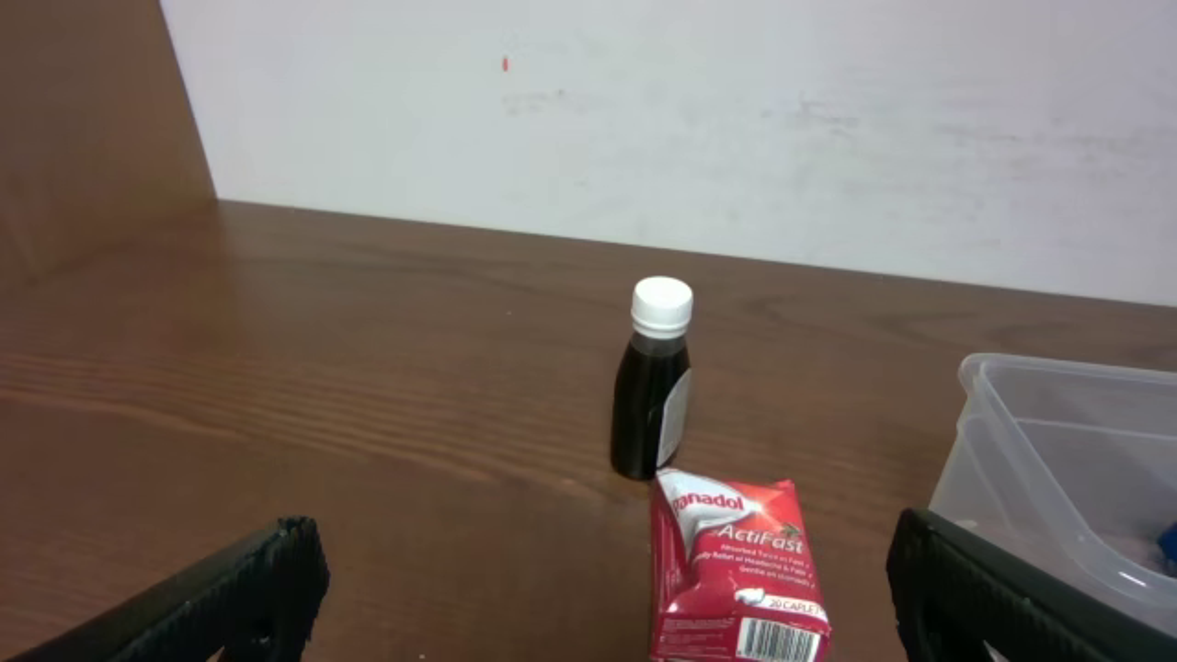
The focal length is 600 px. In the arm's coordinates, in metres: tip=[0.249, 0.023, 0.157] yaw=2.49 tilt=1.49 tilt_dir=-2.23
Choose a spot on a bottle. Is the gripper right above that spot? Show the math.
Bottle: pixel (651, 388)
Where the gripper would land: below the picture
Error right in the picture ≈ 0.038 m
Error up in the picture ≈ 0.188 m
Picture right, in the arm's axes = (cos(yaw), sin(yaw)) = (cos(2.49), sin(2.49)) = (-0.795, 0.606)
Picture up, in the arm's axes = (-sin(yaw), cos(yaw)) = (-0.606, -0.795)
Move = error right × picture right + error up × picture up = 0.038 × (-0.795, 0.606) + 0.188 × (-0.606, -0.795) = (-0.144, -0.126) m
Goal = tip + move = (0.249, 0.023) + (-0.144, -0.126) = (0.105, -0.103) m
Length of the move = √((-0.144)² + (-0.126)²) = 0.191 m
Lined up (within 0.02 m)? 0.191 ≥ 0.02, so no
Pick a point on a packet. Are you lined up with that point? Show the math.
Packet: pixel (738, 594)
Where the gripper would land: below the picture
Error right in the picture ≈ 0.068 m
Error up in the picture ≈ 0.086 m
Picture right, in the arm's axes = (cos(yaw), sin(yaw)) = (cos(2.49), sin(2.49)) = (-0.795, 0.606)
Picture up, in the arm's axes = (-sin(yaw), cos(yaw)) = (-0.606, -0.795)
Move = error right × picture right + error up × picture up = 0.068 × (-0.795, 0.606) + 0.086 × (-0.606, -0.795) = (-0.106, -0.027) m
Goal = tip + move = (0.249, 0.023) + (-0.106, -0.027) = (0.143, -0.004) m
Length of the move = √((-0.106)² + (-0.027)²) = 0.109 m
Lined up (within 0.02 m)? 0.109 ≥ 0.02, so no
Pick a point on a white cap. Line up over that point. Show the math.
White cap: pixel (664, 296)
Where the gripper would land: below the picture
Error right in the picture ≈ 0.039 m
Error up in the picture ≈ 0.197 m
Picture right, in the arm's axes = (cos(yaw), sin(yaw)) = (cos(2.49), sin(2.49)) = (-0.795, 0.606)
Picture up, in the arm's axes = (-sin(yaw), cos(yaw)) = (-0.606, -0.795)
Move = error right × picture right + error up × picture up = 0.039 × (-0.795, 0.606) + 0.197 × (-0.606, -0.795) = (-0.150, -0.133) m
Goal = tip + move = (0.249, 0.023) + (-0.150, -0.133) = (0.099, -0.110) m
Length of the move = √((-0.150)² + (-0.133)²) = 0.200 m
Lined up before moving (within 0.02 m)? 0.200 ≥ 0.02, so no
